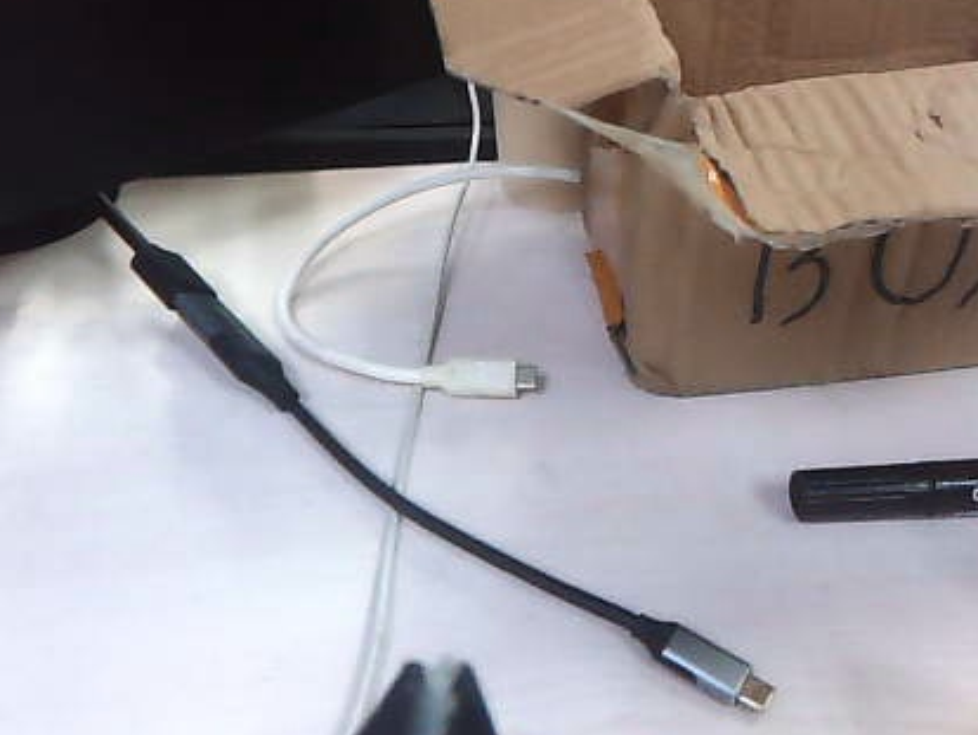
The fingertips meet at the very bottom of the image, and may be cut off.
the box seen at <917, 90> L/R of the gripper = Right.
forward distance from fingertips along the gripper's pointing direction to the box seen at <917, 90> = 19.4 centimeters.
